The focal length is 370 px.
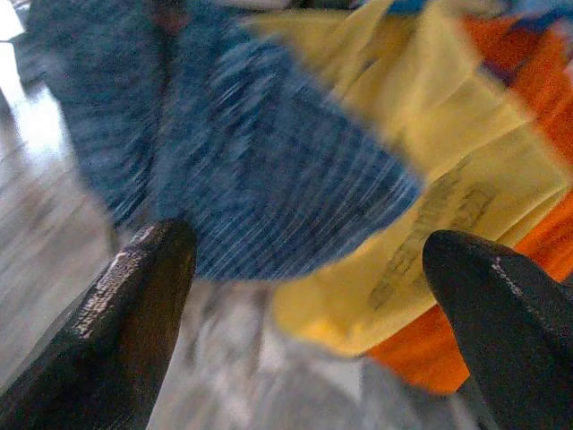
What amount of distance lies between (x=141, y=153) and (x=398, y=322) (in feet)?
1.365

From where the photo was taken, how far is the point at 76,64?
327 millimetres

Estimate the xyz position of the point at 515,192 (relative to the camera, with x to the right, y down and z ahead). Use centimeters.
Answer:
(22.3, -2.4, 36.1)

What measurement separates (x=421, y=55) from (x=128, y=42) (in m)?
0.246

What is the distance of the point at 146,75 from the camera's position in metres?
0.307

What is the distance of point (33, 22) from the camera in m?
0.317

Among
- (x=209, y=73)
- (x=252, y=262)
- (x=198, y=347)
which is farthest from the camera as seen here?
(x=198, y=347)

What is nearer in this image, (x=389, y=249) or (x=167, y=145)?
(x=167, y=145)

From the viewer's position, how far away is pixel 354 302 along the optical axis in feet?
1.701

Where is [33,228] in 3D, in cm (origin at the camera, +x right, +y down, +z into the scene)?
(-67.3, 3.3, 95.2)

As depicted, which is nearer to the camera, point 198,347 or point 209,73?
point 209,73

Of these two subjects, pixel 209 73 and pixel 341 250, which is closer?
pixel 209 73

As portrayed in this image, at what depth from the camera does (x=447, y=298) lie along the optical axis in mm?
91

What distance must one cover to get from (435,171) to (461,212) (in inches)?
2.48

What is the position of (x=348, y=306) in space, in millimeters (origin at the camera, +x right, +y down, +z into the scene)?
(85, 131, 529)

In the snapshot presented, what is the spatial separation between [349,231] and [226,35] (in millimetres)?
194

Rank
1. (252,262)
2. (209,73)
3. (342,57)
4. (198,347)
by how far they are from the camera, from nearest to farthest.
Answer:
(209,73), (342,57), (252,262), (198,347)

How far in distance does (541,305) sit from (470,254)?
20 mm

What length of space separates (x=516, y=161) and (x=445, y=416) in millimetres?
761

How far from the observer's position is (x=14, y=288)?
0.846 metres

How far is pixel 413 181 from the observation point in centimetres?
27.5

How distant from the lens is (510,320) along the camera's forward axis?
6.7 cm

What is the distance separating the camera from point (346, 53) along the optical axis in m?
0.347
